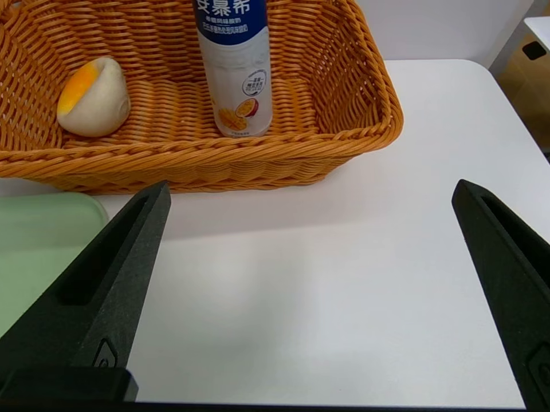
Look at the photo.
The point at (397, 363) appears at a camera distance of 25.7 centimeters.
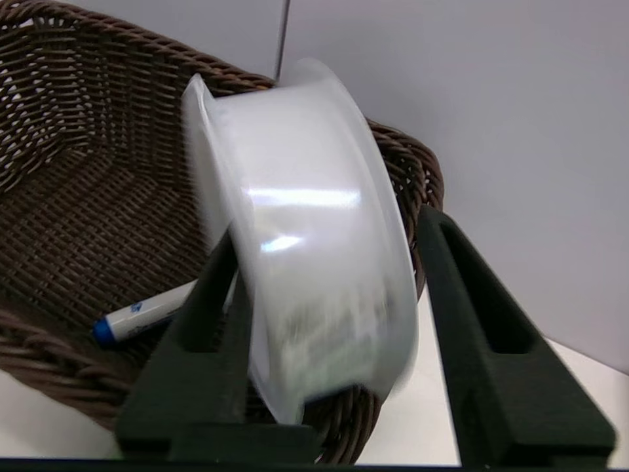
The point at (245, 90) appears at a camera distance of 25.8 centimeters.
